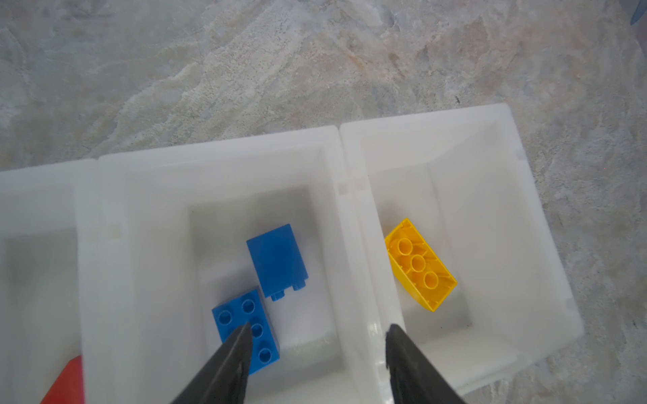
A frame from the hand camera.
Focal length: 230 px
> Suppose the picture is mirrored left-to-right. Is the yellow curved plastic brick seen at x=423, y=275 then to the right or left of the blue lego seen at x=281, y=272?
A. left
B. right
A
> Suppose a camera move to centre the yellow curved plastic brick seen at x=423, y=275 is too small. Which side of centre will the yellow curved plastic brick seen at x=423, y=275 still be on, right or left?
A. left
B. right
B
